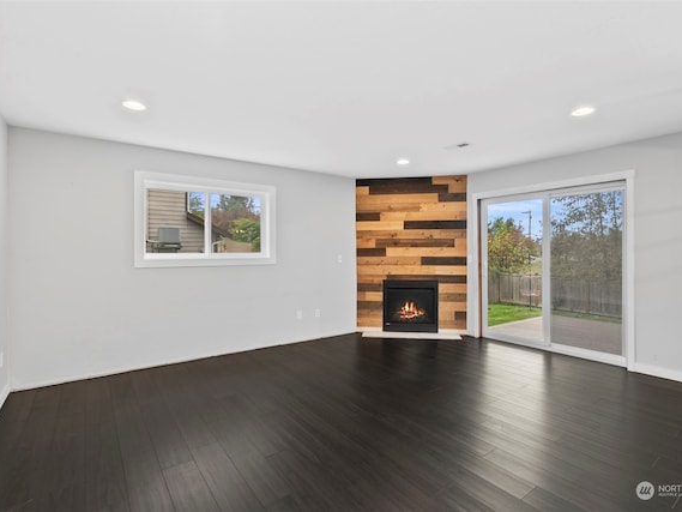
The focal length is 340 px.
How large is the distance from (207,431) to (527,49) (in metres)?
3.25

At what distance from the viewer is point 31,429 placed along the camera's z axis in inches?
99.5

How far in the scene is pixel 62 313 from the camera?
11.1 ft

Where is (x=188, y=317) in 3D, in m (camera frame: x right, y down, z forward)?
(-1.81, 0.73, 4.12)

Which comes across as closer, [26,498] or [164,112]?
[26,498]

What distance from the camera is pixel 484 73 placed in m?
2.29

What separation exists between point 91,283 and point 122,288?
279 mm

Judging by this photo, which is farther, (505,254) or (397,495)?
(505,254)

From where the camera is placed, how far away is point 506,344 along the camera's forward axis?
4.81 metres

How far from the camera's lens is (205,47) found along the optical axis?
1.99 m

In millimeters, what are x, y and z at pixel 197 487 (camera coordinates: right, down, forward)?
(-793, 1276, 1906)

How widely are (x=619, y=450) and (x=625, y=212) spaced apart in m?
2.77

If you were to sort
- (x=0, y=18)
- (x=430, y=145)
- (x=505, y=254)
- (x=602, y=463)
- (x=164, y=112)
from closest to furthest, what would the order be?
(x=0, y=18) → (x=602, y=463) → (x=164, y=112) → (x=430, y=145) → (x=505, y=254)

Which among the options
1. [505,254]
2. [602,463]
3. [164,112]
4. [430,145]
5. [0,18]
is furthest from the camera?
[505,254]

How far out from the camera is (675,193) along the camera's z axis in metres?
3.48

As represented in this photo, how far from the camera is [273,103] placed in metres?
2.74

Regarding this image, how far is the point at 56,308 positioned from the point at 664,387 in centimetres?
589

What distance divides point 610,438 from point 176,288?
422cm

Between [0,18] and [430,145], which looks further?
[430,145]

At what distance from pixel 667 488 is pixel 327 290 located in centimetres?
404

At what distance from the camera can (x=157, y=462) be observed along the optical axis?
2143 mm

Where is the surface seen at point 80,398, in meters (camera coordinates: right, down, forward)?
(-2.30, 1.26, 3.06)

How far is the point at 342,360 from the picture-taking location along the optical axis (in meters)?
4.13
